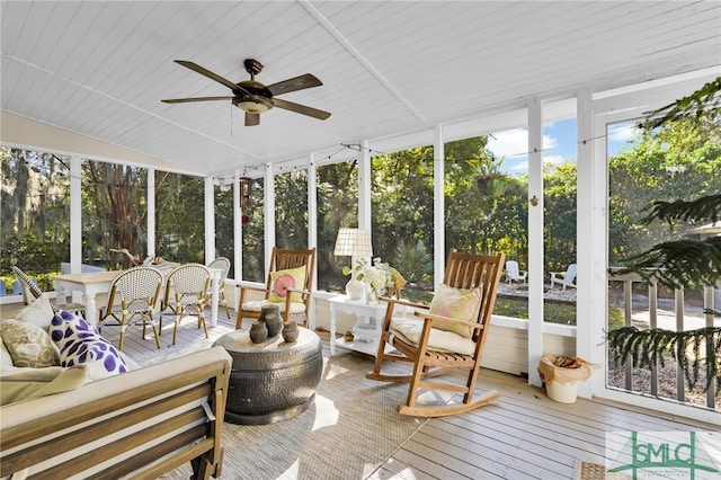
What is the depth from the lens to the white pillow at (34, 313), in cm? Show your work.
Edge pixels: (43, 292), (30, 324)
Physical size across the line of sight ~ 16.6 cm
Apparent size = sqrt((43 - 30)**2 + (324 - 292)**2) = 35 px
Focal length ~ 350 px
Distance from the camera = focal length * physical size / apparent size = 350 * 16.6 / 35 = 166.0 cm
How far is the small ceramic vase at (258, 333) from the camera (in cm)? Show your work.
Edge pixels: (258, 320), (258, 344)
Physical size across the line of sight ~ 16.2 cm
Apparent size = 344 - 320 = 24 px
Distance from the camera = focal length * physical size / apparent size = 350 * 16.2 / 24 = 236.2 cm
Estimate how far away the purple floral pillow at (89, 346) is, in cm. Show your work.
Edge pixels: (54, 312), (118, 374)
Physical size across the line of sight ~ 39.3 cm
Apparent size = sqrt((118 - 54)**2 + (374 - 312)**2) = 89 px
Distance from the camera = focal length * physical size / apparent size = 350 * 39.3 / 89 = 154.6 cm
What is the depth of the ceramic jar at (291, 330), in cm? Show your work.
Edge pixels: (290, 321), (290, 343)
Physical size across the line of sight ~ 15.7 cm
Apparent size = 343 - 321 = 22 px
Distance from the camera = focal length * physical size / apparent size = 350 * 15.7 / 22 = 249.8 cm
